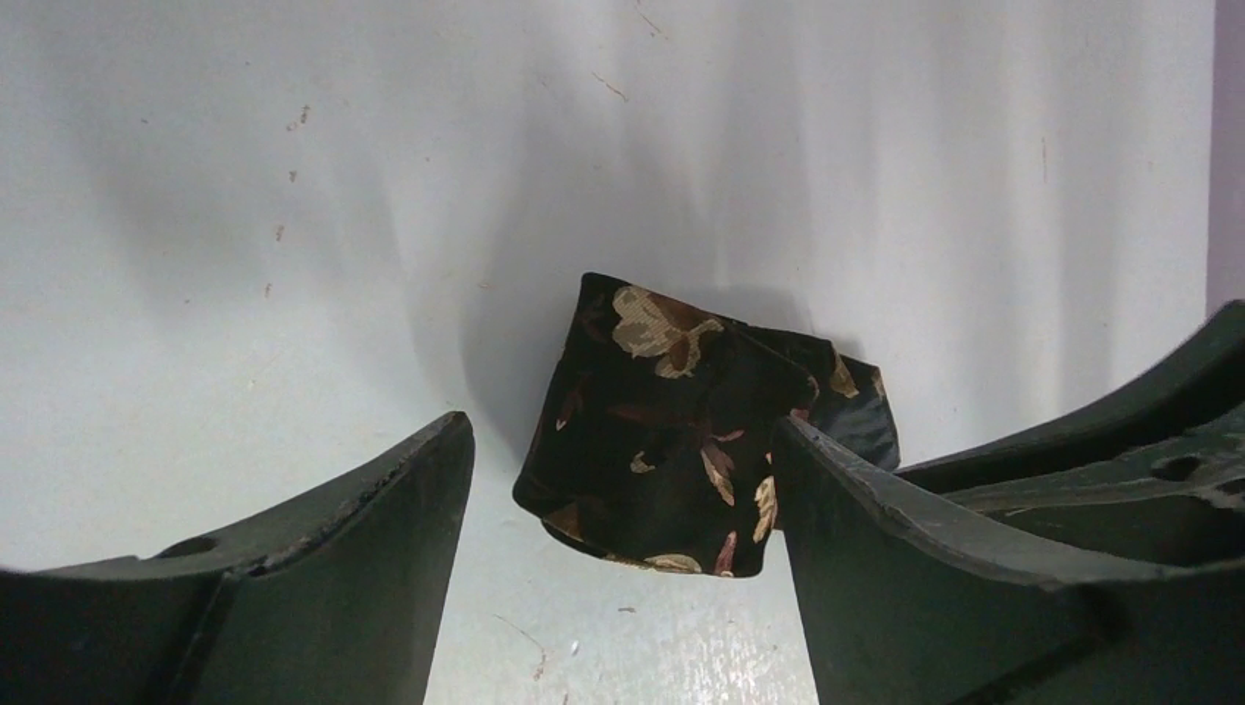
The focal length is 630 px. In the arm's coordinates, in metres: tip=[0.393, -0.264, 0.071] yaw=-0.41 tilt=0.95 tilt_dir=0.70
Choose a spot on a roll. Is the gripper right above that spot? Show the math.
Roll: at (667, 441)
Where the gripper would land: (592, 421)
Gap right in the image ≈ 0.016 m
Gap up in the image ≈ -0.005 m
Image right, in the arm's axes = (cos(yaw), sin(yaw)) = (cos(-0.41), sin(-0.41)) = (0.917, -0.399)
Image up, in the arm's axes = (-sin(yaw), cos(yaw)) = (0.399, 0.917)
Move = gap right × image right + gap up × image up = 0.016 × (0.917, -0.399) + (-0.005) × (0.399, 0.917) = (0.013, -0.011) m
Target = tip + move = (0.393, -0.264) + (0.013, -0.011) = (0.406, -0.275) m
Distance to move = √(0.013² + (-0.011)²) = 0.017 m
Lined up (within 0.02 m)? 0.017 < 0.02, so yes
